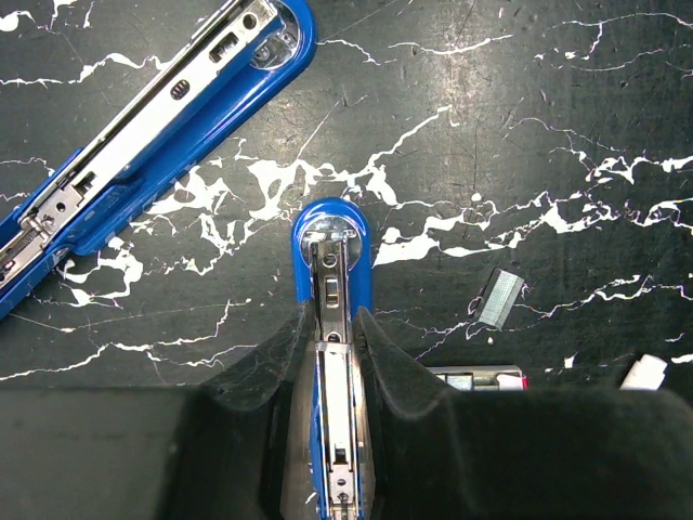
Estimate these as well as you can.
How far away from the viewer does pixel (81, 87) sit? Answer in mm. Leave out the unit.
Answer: 190
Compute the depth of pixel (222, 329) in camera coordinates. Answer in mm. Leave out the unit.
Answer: 213
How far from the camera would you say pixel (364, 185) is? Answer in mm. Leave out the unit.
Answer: 198
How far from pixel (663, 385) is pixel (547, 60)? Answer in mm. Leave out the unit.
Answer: 173
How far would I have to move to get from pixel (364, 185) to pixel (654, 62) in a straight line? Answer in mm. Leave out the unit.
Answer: 139
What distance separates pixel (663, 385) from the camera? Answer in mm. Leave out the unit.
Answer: 217
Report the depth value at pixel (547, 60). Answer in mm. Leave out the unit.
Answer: 187
